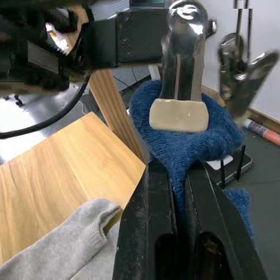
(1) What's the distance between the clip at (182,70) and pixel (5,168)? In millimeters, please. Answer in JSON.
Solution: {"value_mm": 524}
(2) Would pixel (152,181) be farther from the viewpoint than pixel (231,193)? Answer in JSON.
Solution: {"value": false}
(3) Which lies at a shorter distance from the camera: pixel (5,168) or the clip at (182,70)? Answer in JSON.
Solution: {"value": "clip at (182,70)"}
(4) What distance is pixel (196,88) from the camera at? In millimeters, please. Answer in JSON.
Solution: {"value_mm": 90}
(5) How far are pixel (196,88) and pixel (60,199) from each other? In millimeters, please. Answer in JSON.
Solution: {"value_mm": 357}
